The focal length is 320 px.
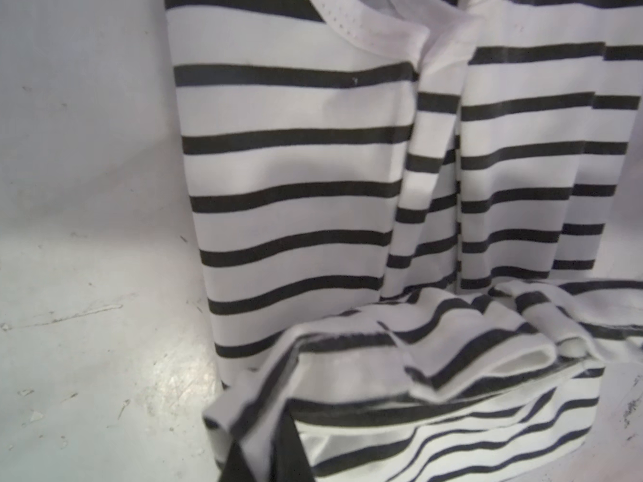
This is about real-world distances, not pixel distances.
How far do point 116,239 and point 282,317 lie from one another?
0.067 metres

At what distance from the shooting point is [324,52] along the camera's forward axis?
0.341ft

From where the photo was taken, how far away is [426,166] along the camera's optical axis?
0.394ft

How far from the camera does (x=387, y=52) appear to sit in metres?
0.107

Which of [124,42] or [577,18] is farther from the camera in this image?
[577,18]

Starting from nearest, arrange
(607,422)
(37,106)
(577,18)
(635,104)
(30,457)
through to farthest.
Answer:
(37,106) → (30,457) → (577,18) → (635,104) → (607,422)

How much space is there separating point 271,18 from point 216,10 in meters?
0.016

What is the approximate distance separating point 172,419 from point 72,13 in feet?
0.468

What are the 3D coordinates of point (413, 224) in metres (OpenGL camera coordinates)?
(0.033, 0.006, -0.129)

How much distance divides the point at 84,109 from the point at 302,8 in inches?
2.87

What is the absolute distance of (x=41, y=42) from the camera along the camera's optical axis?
0.082 m

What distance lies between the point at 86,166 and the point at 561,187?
190 mm

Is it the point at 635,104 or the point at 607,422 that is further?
the point at 607,422

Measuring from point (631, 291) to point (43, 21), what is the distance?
21.7 cm

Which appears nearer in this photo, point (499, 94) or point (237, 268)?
point (237, 268)

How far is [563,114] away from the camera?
0.495 ft

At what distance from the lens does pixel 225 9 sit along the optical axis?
90 millimetres

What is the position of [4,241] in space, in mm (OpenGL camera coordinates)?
(-103, 0, -90)

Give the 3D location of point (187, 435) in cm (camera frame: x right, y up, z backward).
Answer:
(-6.1, -8.3, -13.6)

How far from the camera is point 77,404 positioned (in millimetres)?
112

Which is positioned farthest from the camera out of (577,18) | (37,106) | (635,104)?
(635,104)

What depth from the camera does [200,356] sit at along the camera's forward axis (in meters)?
0.129

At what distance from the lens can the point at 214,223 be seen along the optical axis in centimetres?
10.4
